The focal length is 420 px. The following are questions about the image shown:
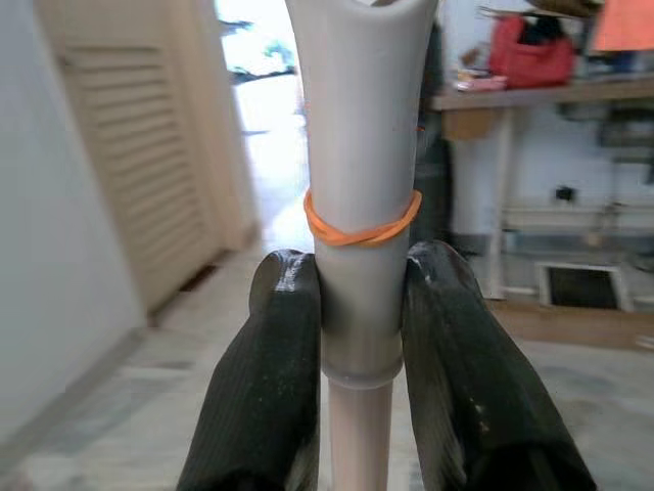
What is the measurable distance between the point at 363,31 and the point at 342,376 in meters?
0.075

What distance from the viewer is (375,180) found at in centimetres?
7.5

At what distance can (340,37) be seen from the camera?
0.210 ft

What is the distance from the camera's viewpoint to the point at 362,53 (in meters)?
0.065

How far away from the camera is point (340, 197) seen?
7.7cm

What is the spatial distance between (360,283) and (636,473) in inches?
42.43

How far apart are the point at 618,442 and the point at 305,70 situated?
44.13 inches

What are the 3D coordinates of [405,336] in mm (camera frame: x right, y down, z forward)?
(16, 20, 91)

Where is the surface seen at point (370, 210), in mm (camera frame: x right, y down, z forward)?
(7, -6, 77)

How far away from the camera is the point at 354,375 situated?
100 mm

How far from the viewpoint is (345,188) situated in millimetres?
76

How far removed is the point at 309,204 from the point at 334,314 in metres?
0.025

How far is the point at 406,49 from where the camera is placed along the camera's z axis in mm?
67

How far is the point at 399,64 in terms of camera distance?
68 millimetres

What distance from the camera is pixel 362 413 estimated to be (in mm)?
110

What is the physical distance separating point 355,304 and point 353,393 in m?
0.030

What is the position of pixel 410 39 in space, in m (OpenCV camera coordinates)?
(0.013, -0.033, 0.066)

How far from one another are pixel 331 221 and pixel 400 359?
0.045m
